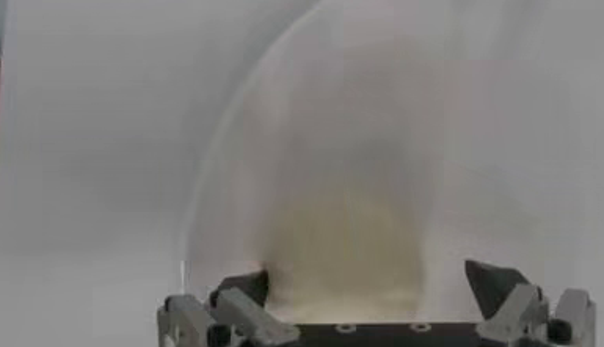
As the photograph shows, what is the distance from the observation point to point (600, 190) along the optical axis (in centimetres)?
25.7

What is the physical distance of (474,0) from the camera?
228 millimetres

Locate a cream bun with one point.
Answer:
[347,237]

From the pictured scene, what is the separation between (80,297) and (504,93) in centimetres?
22.5

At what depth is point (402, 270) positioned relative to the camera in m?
0.256

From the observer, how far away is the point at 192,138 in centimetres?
24.7

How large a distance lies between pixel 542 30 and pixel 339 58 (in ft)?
0.329

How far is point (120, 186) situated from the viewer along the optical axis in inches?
9.74

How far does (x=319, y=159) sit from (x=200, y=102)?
6.2 cm

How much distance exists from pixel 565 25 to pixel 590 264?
125 millimetres

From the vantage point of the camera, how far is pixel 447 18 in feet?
0.755

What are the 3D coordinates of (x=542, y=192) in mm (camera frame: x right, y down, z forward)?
(123, 10, 256)

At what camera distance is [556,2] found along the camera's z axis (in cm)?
23.0

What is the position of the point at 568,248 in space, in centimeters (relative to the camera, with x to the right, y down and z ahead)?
(14.0, 3.9, 26.0)

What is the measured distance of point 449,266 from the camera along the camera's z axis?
25.7cm

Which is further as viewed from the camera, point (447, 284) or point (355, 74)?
point (447, 284)
